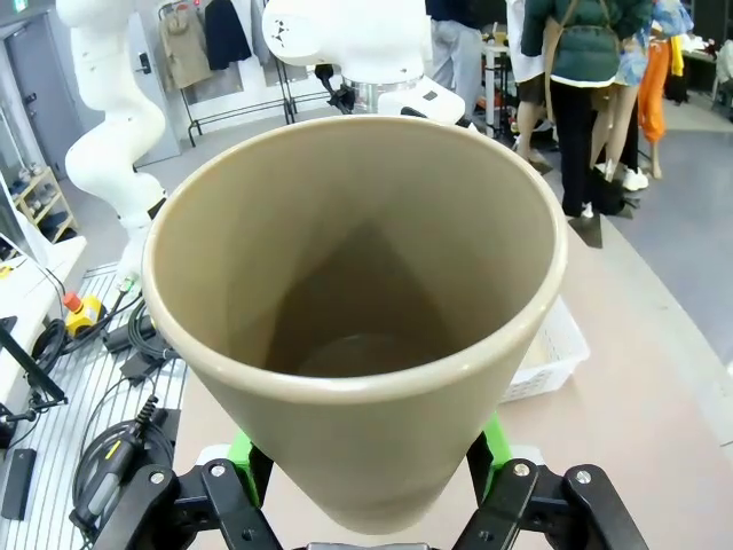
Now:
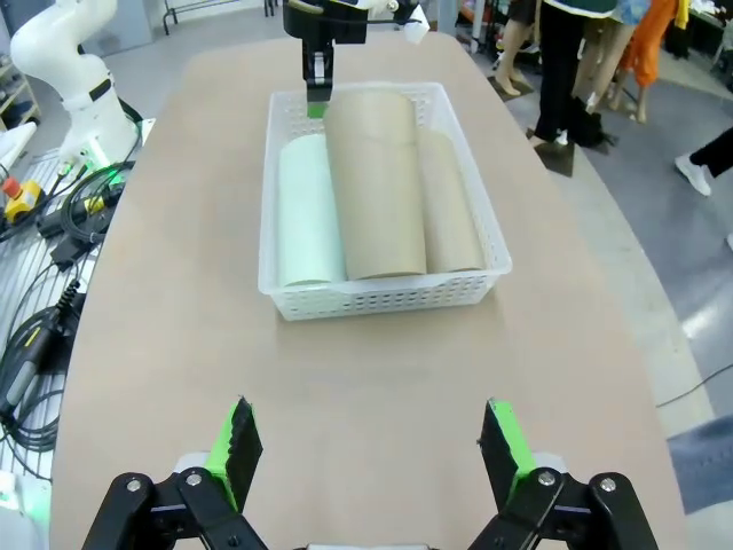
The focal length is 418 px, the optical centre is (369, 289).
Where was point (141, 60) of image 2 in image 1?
[171, 172]
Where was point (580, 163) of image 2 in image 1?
[607, 232]
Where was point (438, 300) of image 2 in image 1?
[525, 391]
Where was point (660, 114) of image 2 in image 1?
[672, 164]
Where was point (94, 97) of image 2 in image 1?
[152, 216]
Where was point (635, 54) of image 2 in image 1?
[641, 112]
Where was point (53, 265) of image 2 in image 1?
[124, 379]
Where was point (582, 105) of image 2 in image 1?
[601, 175]
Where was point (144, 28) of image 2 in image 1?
[172, 140]
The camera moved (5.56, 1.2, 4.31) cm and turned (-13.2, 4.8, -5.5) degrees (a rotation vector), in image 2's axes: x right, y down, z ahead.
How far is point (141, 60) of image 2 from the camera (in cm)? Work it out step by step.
Match in image 1: (171, 172)
Lens distortion: too large to triangulate
Depth: about 268.5 cm
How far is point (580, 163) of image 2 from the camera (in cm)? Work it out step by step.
Match in image 1: (607, 232)
Lens distortion: too large to triangulate
Depth: about 190.0 cm
